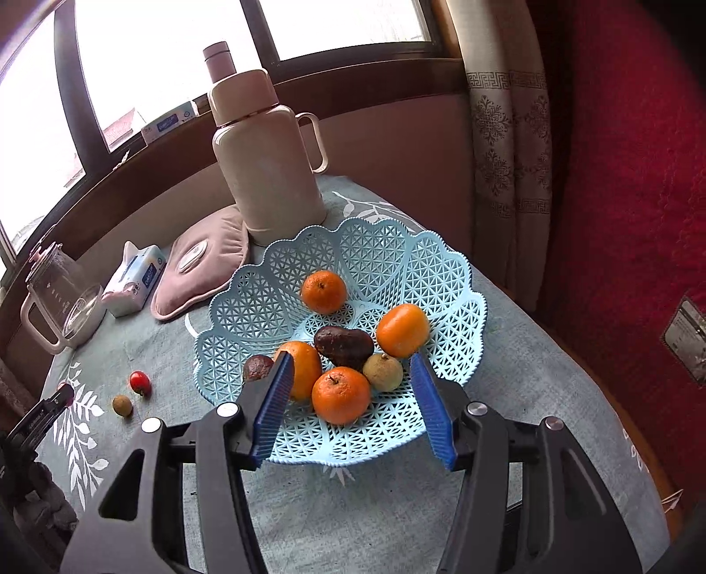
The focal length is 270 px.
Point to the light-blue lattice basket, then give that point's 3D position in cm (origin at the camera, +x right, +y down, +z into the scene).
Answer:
(441, 274), at (7.3, -1.2, 20.8)

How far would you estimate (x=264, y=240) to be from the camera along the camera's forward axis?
0.367m

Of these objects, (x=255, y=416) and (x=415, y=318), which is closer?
(x=255, y=416)

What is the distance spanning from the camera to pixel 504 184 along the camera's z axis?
2.180 ft

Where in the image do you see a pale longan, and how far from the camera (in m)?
[383, 371], 0.173 m

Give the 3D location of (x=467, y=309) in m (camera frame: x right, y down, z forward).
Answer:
(0.079, 0.014, 0.173)

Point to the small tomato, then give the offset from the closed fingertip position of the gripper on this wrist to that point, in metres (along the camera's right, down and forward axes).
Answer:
(140,382), offset (-0.229, 0.064, 0.088)

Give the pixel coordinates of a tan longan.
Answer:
(122, 404)

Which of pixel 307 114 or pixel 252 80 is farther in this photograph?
pixel 307 114

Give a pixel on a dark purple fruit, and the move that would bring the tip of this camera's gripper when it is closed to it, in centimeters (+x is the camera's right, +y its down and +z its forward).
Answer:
(344, 345), offset (-0.5, 0.1, 5.3)

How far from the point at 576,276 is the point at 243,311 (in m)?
0.983

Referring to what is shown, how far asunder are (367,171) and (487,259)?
0.562m

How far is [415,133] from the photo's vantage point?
2.067 feet

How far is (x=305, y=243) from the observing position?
26.6 centimetres

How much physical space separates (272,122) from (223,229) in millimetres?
165

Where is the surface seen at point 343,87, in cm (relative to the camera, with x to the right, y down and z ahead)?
(-1.7, -46.2, 49.4)

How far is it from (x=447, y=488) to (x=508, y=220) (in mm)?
827

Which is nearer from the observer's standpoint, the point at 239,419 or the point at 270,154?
the point at 239,419

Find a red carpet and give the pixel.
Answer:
(627, 221)

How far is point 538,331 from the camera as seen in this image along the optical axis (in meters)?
0.186

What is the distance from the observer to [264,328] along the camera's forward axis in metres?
0.240

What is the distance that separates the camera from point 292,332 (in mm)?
247

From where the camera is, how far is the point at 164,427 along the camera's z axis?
0.062 metres
